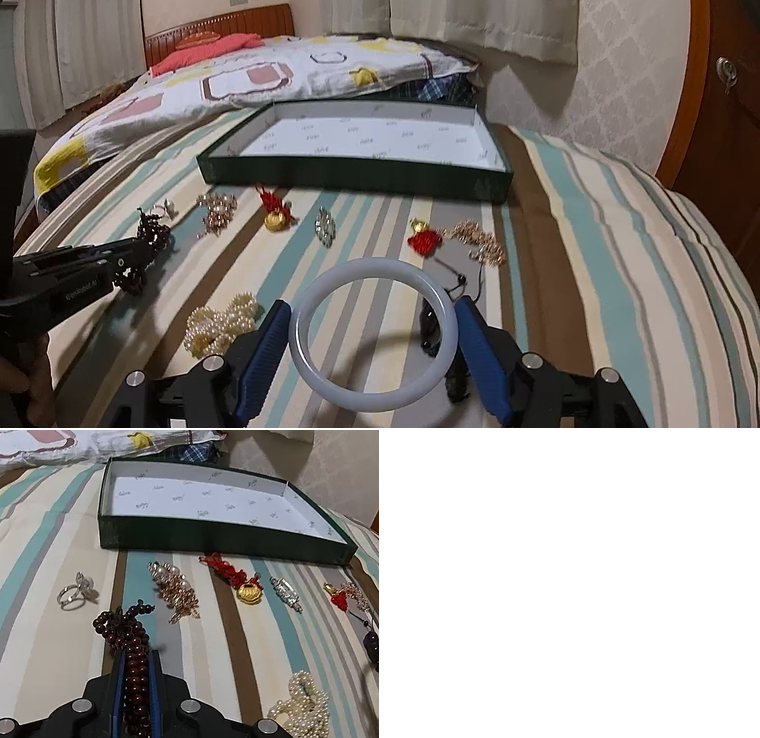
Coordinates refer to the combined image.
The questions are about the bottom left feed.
the open green box at (218, 534) depth estimate = 9 in
the red-tasselled gold charm at (242, 582) depth estimate = 8 in
depth reading for the crystal brooch at (284, 592) = 9 in
the crystal brooch at (284, 592) distance from the red-tasselled gold charm at (242, 582) = 2 in
depth at the spot at (294, 527) = 14 in
